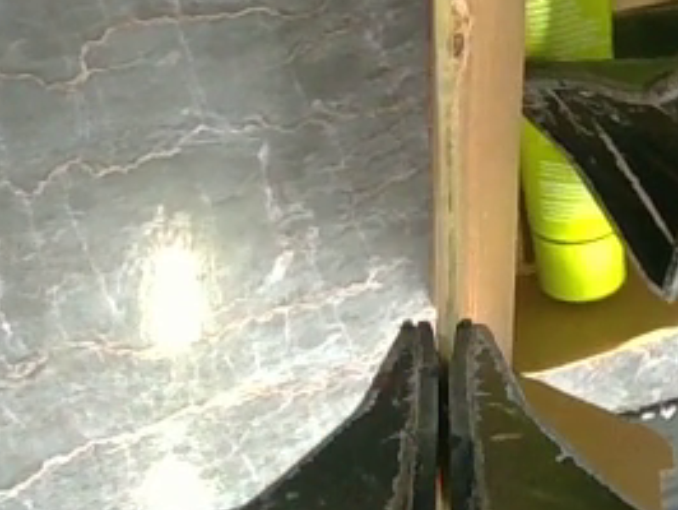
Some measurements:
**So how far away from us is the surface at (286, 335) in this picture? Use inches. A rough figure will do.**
12 in

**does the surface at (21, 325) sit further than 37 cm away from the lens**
Nope

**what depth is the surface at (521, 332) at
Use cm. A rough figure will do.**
31 cm

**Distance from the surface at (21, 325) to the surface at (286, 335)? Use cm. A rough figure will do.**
8 cm

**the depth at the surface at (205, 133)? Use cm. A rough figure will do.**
27 cm

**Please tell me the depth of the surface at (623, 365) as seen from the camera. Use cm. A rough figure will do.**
39 cm

